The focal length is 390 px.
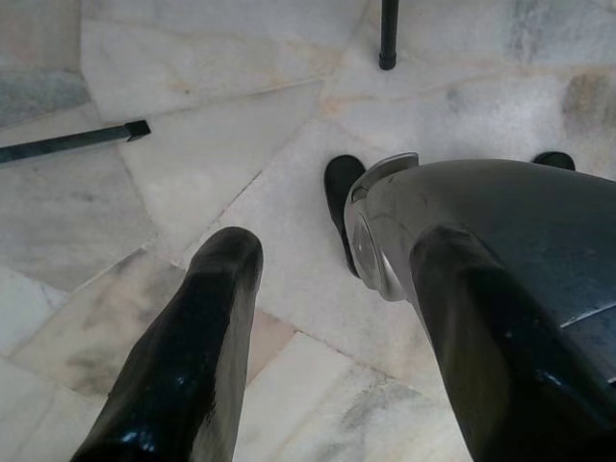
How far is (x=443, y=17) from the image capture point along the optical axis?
538 millimetres

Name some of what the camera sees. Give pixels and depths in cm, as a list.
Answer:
- floor [193,173]: 58.4 cm

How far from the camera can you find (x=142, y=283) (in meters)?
0.623

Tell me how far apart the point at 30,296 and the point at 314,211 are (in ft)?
1.619

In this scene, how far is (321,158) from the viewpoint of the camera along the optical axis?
1.897 feet

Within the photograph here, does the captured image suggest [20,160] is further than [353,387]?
No

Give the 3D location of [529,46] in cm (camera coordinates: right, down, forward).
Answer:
(31.6, -27.2, 55.1)

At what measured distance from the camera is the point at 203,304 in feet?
0.211

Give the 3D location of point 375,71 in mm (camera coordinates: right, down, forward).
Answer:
(94, -236, 553)

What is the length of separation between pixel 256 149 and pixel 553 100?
17.53 inches

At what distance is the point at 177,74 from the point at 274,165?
19.1cm

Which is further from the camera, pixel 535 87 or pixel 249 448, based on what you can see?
pixel 249 448

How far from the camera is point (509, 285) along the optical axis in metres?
0.071

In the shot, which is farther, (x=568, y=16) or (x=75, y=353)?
(x=75, y=353)

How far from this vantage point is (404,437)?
671 mm

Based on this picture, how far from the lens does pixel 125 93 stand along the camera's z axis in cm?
56.1

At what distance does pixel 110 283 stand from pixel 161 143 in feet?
0.798

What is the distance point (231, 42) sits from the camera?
0.544 metres
